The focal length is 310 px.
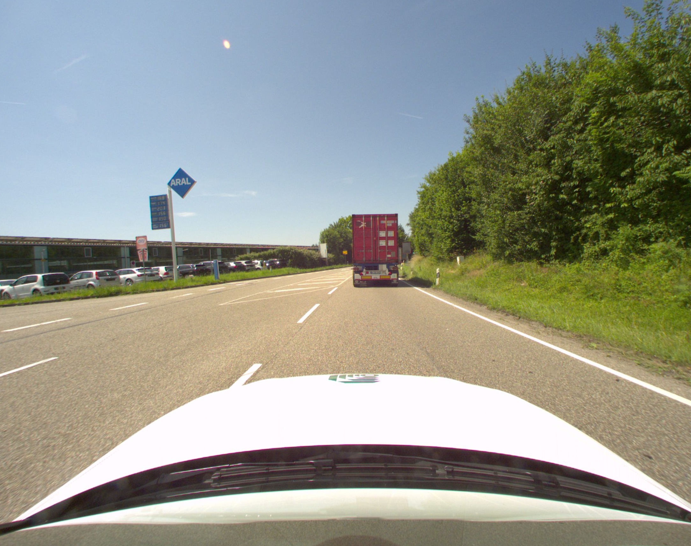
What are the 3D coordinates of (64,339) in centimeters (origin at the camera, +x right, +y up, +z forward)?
(-582, -136, 656)

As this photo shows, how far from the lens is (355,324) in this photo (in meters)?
7.23

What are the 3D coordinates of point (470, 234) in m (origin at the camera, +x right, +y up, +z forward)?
(8.65, 2.66, 21.09)

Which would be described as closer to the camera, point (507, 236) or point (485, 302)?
point (485, 302)

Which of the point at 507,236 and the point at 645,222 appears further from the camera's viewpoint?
the point at 507,236

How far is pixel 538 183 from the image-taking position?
11302 mm

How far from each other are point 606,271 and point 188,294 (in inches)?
670

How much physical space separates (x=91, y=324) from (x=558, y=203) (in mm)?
15516

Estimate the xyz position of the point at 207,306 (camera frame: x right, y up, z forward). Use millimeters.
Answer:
(-4734, -1125, 10744)

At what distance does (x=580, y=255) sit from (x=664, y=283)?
14.2 feet

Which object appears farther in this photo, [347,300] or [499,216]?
[499,216]

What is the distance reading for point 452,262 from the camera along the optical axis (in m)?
23.7

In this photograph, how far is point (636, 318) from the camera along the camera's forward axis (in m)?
6.71

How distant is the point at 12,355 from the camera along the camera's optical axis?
18.3 ft

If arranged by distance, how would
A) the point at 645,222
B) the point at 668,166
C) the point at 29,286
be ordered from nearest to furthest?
the point at 668,166
the point at 645,222
the point at 29,286

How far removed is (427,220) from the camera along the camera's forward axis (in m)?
29.6

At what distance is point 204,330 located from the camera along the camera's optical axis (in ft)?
22.9

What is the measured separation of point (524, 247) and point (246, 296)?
12367 mm

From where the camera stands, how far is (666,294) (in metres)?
6.89

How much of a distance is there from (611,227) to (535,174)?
10.1 ft

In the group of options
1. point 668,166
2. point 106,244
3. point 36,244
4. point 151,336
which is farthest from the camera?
point 106,244

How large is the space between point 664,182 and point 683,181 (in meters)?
0.60

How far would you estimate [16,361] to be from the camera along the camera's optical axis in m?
5.13
